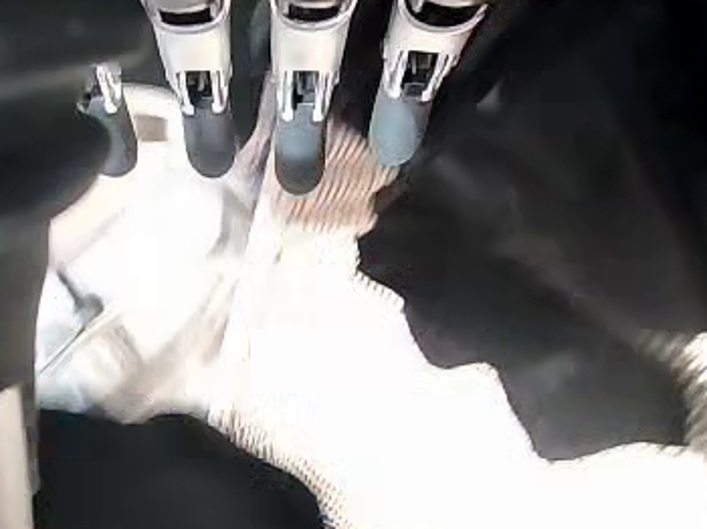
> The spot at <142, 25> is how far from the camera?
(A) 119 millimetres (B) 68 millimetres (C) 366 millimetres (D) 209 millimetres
B
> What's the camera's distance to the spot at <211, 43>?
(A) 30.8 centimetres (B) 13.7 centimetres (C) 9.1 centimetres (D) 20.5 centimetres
B
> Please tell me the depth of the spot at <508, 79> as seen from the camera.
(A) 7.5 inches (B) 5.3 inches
A
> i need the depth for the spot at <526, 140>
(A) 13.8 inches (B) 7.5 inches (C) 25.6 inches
B
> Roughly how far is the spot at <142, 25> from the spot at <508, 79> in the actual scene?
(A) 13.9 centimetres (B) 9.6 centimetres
A
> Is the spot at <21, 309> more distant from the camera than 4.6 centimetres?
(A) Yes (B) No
A
